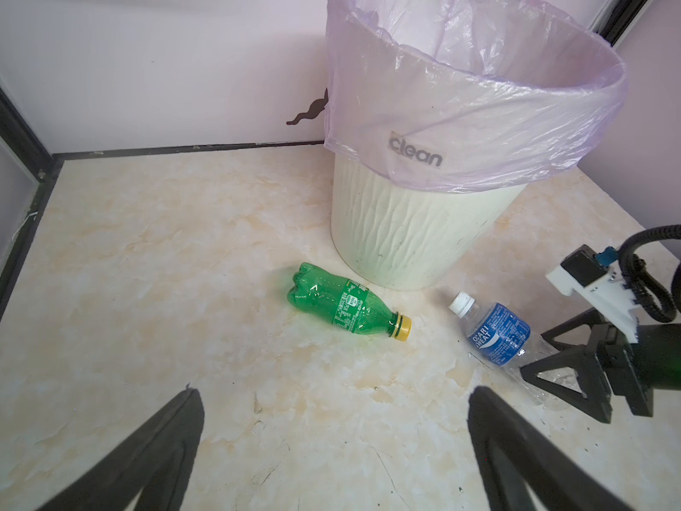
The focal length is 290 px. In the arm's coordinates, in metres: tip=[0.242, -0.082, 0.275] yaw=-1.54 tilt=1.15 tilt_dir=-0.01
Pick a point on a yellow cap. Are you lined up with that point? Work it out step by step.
Yellow cap: at (402, 322)
Spot straight below the gripper: (307, 465)
Error right in the image ≈ 0.114 m
Error up in the image ≈ 0.135 m
Image right, in the arm's axes = (cos(yaw), sin(yaw)) = (cos(-1.54), sin(-1.54)) = (0.031, -1.000)
Image up, in the arm's axes = (-sin(yaw), cos(yaw)) = (1.000, 0.031)
Move = error right × image right + error up × image up = 0.114 × (0.031, -1.000) + 0.135 × (1.000, 0.031) = (0.139, -0.110) m
Goal = tip + move = (0.242, -0.082) + (0.139, -0.110) = (0.381, -0.192) m
Length of the move = √(0.139² + (-0.110)²) = 0.177 m
Lined up (within 0.02 m)? 0.177 ≥ 0.02, so no
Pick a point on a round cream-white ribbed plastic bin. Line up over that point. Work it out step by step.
Round cream-white ribbed plastic bin: at (402, 233)
Spot straight below the gripper: (307, 465)
Error right in the image ≈ 0.099 m
Error up in the image ≈ 0.196 m
Image right, in the arm's axes = (cos(yaw), sin(yaw)) = (cos(-1.54), sin(-1.54)) = (0.031, -1.000)
Image up, in the arm's axes = (-sin(yaw), cos(yaw)) = (1.000, 0.031)
Move = error right × image right + error up × image up = 0.099 × (0.031, -1.000) + 0.196 × (1.000, 0.031) = (0.199, -0.093) m
Goal = tip + move = (0.242, -0.082) + (0.199, -0.093) = (0.441, -0.175) m
Length of the move = √(0.199² + (-0.093)²) = 0.220 m
Lined up to begin with (within 0.02 m)? 0.220 ≥ 0.02, so no
